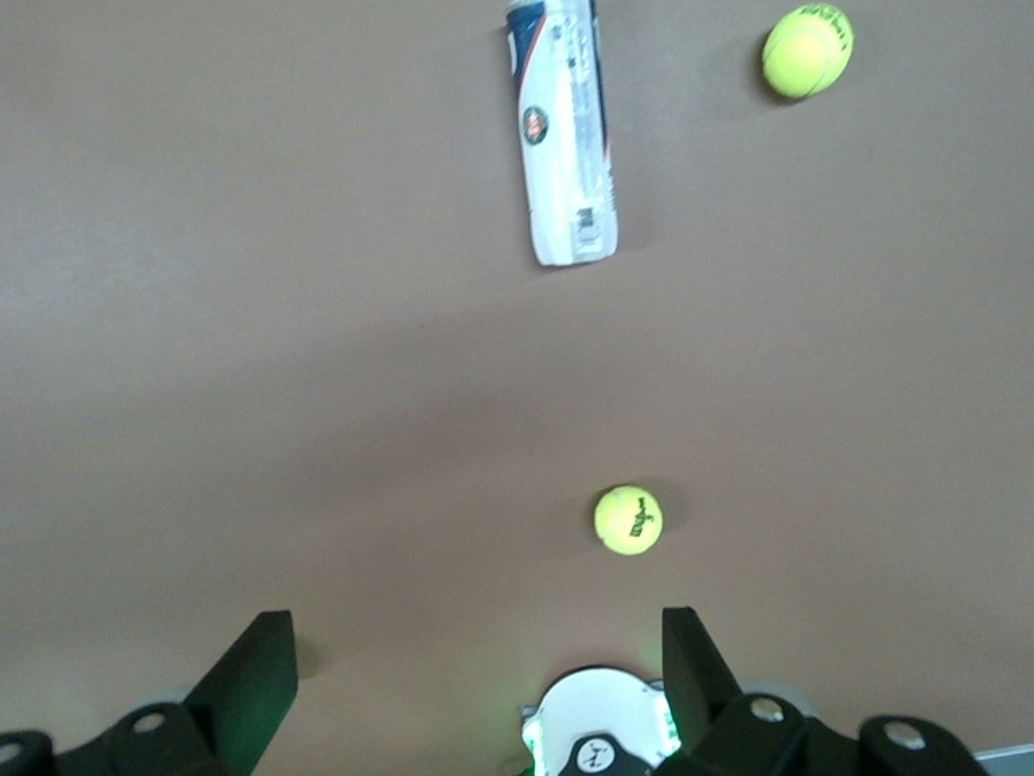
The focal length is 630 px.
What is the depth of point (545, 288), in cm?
61.3
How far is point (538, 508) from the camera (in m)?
0.683
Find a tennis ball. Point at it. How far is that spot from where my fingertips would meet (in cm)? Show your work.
Where the fingertips would meet: pixel (479, 618), depth: about 16.4 cm
Tennis ball: pixel (630, 521), depth: about 62.7 cm
Ahead = object depth - fingertip depth = 62.7 - 16.4 = 46.3 cm
Right of the fingertips: about 12.1 cm
Down from the fingertips: about 7.1 cm
Distance = sqrt(ahead^2 + right^2 + down^2) = sqrt(46.3^2 + 12.1^2 + 7.1^2) = 48.4 cm
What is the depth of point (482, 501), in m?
0.683
